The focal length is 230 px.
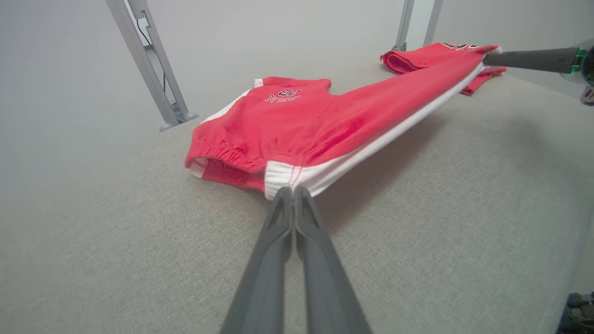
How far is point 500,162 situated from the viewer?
253mm

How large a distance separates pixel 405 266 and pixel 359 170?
104 millimetres

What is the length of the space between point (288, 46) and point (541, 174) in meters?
0.708

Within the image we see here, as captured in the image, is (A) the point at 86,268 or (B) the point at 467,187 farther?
(B) the point at 467,187

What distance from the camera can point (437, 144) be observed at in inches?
10.74

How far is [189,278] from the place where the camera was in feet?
0.577

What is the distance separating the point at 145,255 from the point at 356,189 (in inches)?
7.89

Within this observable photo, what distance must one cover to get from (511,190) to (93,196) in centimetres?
45.5

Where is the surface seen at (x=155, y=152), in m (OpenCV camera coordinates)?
(-0.194, -0.033, 0.312)

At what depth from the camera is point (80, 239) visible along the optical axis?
210 mm

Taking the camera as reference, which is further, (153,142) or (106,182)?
(153,142)

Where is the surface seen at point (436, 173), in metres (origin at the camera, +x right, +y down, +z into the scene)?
(0.149, -0.002, 0.241)

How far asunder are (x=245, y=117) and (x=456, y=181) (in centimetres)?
26.6

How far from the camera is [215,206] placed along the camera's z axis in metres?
0.224

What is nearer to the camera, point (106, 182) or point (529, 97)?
point (106, 182)

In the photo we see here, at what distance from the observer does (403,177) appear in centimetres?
23.8

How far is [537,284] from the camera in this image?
6.49 inches

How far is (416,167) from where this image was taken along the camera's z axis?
248 mm

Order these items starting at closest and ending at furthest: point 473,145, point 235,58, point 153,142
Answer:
1. point 473,145
2. point 153,142
3. point 235,58

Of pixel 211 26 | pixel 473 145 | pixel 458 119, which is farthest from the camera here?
pixel 211 26

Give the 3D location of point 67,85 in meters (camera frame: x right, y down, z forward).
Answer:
(-0.483, -0.191, 0.462)

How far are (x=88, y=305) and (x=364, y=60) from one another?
60.0cm

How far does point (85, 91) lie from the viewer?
485 millimetres
